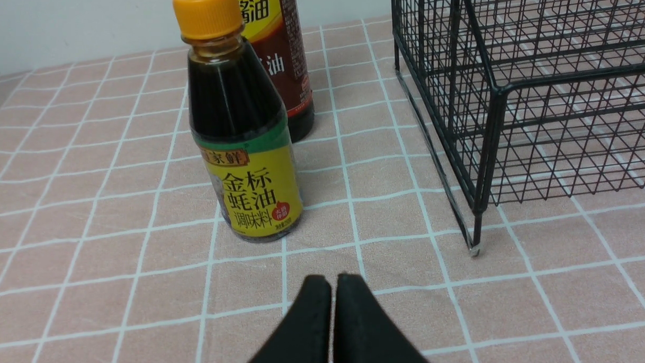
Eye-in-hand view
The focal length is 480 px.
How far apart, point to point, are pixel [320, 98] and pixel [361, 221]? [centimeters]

roughly 16.4 centimeters

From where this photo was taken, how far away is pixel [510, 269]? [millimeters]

About 285 millimeters from the camera.

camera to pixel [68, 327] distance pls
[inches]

I'd estimate 11.4 inches.

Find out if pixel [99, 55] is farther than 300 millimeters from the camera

yes

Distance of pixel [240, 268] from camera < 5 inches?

no

